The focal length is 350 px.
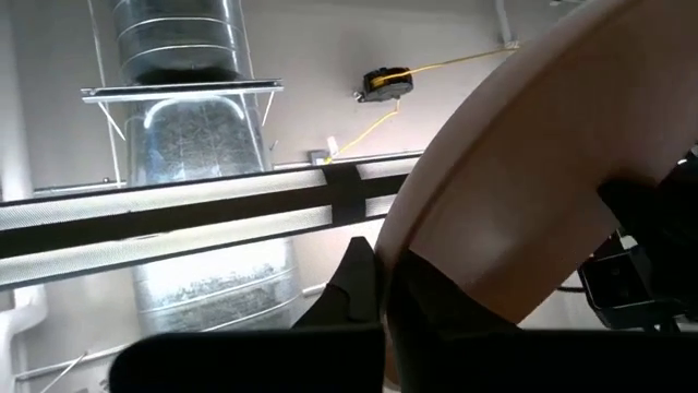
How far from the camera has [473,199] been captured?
12.3 cm

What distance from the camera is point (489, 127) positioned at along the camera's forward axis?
82 mm

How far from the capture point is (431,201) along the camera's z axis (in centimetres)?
8.5

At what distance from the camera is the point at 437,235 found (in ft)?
0.415

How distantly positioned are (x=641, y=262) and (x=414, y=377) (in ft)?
0.780

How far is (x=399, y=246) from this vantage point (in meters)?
0.086

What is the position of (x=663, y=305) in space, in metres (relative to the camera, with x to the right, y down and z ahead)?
(0.193, 0.065, 0.216)

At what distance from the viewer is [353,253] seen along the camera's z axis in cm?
9.3

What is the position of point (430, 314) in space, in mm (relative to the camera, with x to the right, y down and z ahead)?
(14, 21, 64)

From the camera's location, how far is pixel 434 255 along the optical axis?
0.436 ft

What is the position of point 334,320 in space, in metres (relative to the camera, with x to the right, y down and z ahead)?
(-0.003, 0.021, 0.061)

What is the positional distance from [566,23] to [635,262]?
213mm

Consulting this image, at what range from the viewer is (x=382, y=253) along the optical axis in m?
0.093

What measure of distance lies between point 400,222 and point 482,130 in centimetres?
2.9

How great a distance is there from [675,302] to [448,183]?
0.730 feet

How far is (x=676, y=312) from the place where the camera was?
0.710 ft
